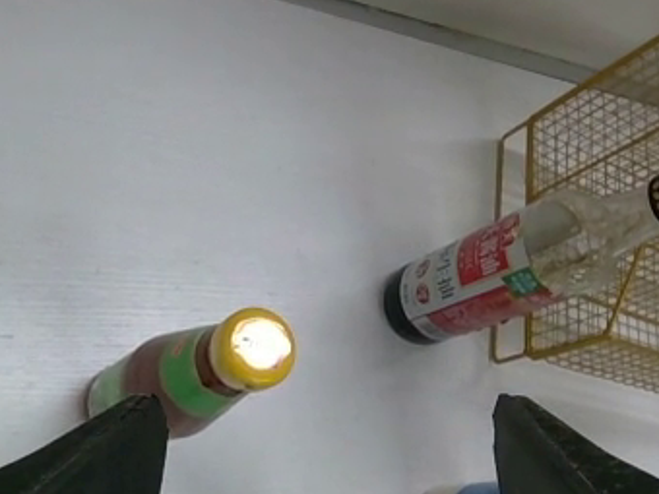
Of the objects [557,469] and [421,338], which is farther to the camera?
[421,338]

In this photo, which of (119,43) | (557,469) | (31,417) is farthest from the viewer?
(119,43)

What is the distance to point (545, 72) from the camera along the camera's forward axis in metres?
0.768

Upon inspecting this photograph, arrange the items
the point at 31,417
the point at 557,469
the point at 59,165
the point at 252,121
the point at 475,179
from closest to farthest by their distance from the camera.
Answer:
the point at 557,469, the point at 31,417, the point at 59,165, the point at 252,121, the point at 475,179

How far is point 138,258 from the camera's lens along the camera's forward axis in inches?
19.08

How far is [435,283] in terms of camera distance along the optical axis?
51.8cm

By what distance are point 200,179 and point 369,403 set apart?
196 millimetres

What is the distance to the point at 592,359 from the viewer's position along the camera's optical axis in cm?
66.4

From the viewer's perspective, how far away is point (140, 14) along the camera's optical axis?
54.3 centimetres

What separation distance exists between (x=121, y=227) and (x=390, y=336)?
209mm

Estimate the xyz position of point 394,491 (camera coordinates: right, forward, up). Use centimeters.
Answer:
(4.6, 52.5, -17.4)

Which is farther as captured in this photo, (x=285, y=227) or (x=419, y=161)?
(x=419, y=161)

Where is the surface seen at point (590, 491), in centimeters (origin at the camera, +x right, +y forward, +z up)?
(3.2, 8.9, -3.0)

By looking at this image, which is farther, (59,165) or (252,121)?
(252,121)

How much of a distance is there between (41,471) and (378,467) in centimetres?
44.8

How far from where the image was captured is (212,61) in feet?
1.844

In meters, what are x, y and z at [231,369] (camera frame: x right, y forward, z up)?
(-0.038, 0.293, -0.048)

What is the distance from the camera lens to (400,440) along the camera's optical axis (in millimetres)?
540

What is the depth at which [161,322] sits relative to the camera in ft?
1.571

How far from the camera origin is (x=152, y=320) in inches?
18.72

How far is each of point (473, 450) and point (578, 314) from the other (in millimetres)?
176

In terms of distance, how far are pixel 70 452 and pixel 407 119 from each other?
1.842ft

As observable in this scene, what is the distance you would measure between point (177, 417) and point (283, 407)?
6.41 inches
